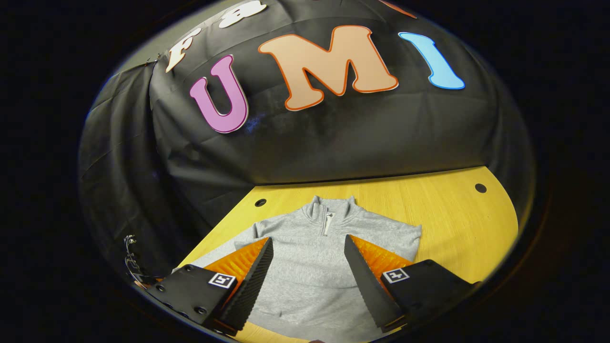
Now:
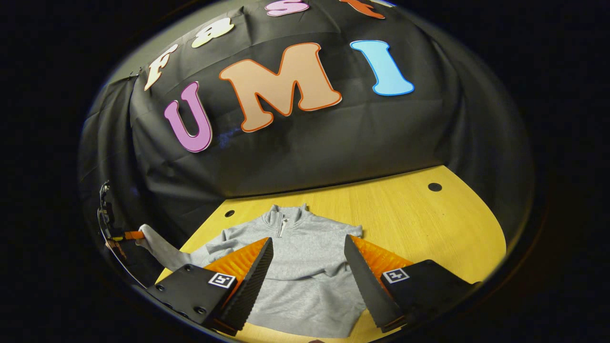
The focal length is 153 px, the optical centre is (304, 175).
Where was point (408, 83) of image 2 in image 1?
[459, 79]
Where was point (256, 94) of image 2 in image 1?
[304, 69]
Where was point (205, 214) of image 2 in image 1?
[231, 202]
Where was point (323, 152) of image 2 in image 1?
[377, 140]
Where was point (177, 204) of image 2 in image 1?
[199, 189]
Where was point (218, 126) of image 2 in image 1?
[256, 103]
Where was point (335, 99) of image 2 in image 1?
[392, 84]
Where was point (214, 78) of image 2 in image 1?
[250, 53]
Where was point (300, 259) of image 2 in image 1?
hidden
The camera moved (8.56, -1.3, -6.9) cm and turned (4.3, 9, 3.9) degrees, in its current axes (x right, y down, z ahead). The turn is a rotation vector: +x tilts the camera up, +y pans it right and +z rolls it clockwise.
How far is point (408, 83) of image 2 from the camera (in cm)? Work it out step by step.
Same point in image 1: (459, 79)
Lens distortion: too large to triangulate
Depth: about 37.7 cm
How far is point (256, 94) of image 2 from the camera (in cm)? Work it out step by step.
Same point in image 1: (304, 69)
Lens distortion: too large to triangulate
Depth: about 46.0 cm
